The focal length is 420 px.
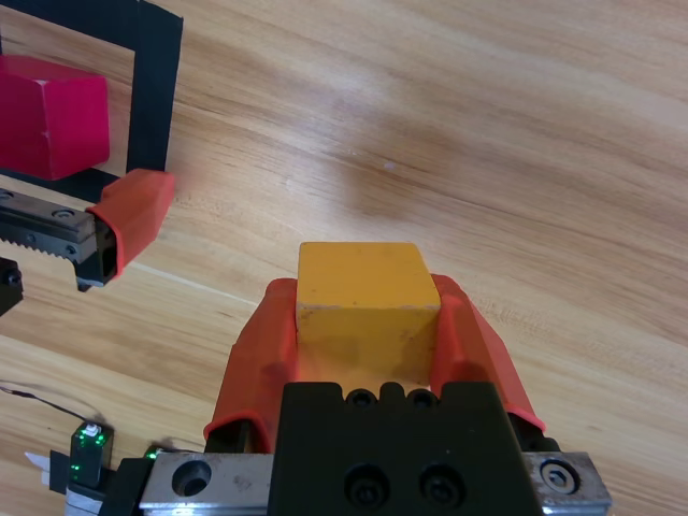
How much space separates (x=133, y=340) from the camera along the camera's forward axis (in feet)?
0.876

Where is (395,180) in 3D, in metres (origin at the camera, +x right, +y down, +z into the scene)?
(0.024, -0.041, 0.200)

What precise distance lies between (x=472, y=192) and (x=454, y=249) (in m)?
0.031

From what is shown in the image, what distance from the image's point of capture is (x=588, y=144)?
0.601ft

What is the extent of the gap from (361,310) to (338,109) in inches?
4.23

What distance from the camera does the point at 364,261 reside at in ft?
0.454

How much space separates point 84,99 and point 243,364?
151 mm

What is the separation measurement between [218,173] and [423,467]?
0.178 meters

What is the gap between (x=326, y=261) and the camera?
0.452 ft

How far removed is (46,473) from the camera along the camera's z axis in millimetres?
347

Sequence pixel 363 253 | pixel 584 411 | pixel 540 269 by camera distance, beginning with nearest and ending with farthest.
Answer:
1. pixel 363 253
2. pixel 540 269
3. pixel 584 411

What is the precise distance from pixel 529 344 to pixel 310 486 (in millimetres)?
203

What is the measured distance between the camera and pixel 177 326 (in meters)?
0.257

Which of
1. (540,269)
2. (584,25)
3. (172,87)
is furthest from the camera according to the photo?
(540,269)

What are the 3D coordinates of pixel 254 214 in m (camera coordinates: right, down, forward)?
(-0.046, -0.027, 0.217)

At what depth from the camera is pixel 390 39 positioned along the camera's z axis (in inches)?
6.80

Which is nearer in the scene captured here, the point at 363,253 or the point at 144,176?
the point at 363,253

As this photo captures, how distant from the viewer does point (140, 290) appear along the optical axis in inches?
9.77

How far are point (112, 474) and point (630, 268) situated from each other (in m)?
0.386

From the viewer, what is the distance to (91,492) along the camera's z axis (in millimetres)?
318

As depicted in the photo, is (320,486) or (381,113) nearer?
(320,486)

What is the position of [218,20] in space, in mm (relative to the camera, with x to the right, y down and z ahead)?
(-53, -104, 177)

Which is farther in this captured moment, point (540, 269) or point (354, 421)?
point (540, 269)
